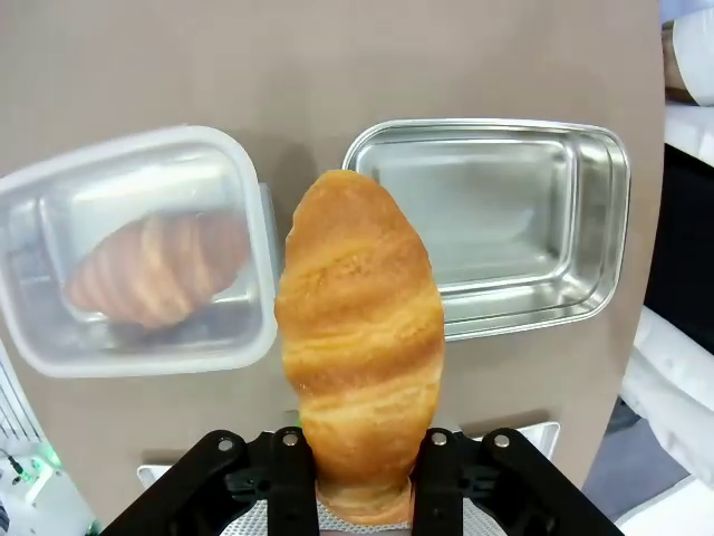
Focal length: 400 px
(1) Camera-wise, the surface at x=586, y=381 or the surface at x=30, y=360, which is closer?
(1) the surface at x=30, y=360
(2) the surface at x=586, y=381
Solution: (1)
(2) how far away is the surface at x=425, y=24 from the camera in this shot
(1) 0.22 m
(2) 0.14 m
Solution: (1)
(3) The surface at x=203, y=357 or the surface at x=386, y=270, farther from camera?
(1) the surface at x=386, y=270
(2) the surface at x=203, y=357
Solution: (2)
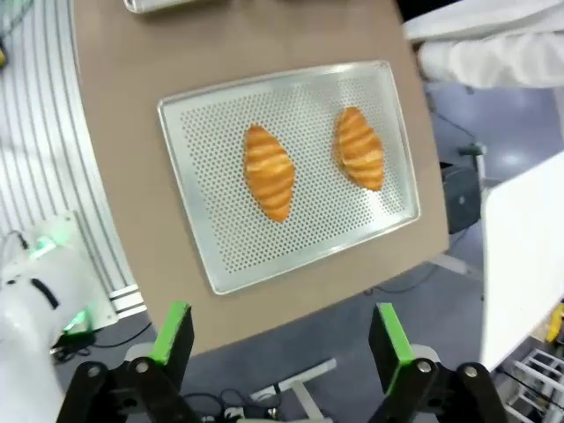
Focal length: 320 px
(4) Camera-wise, the surface at x=501, y=379 or the surface at x=38, y=342, which is closer?
(1) the surface at x=38, y=342
(2) the surface at x=501, y=379
Solution: (1)
(5) how far away is the surface at x=390, y=198 from the camera in this shot
(1) 1.24 m
(2) 0.56 m
(3) 5.93 m
(4) 2.71 m
Solution: (2)
(6) The surface at x=42, y=19 or the surface at x=477, y=154, farther from camera?
(1) the surface at x=42, y=19
(2) the surface at x=477, y=154
Solution: (2)
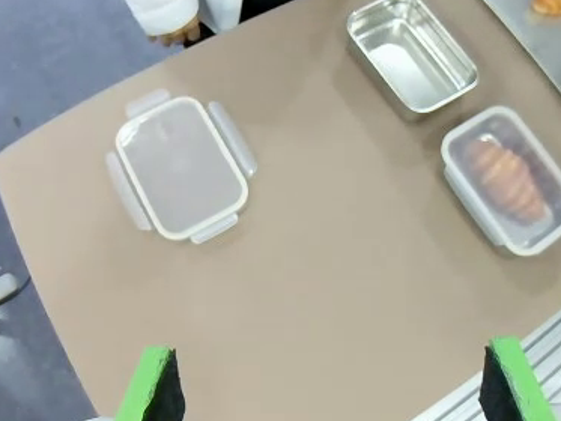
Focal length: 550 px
(7) how far away is the surface at x=473, y=327 from the camera in this shot
(1) 0.33 m
(2) 0.65 m
(3) 1.28 m
Solution: (2)
(8) The surface at x=269, y=81 or the surface at x=24, y=316, farther from camera?
(1) the surface at x=24, y=316
(2) the surface at x=269, y=81
Solution: (1)
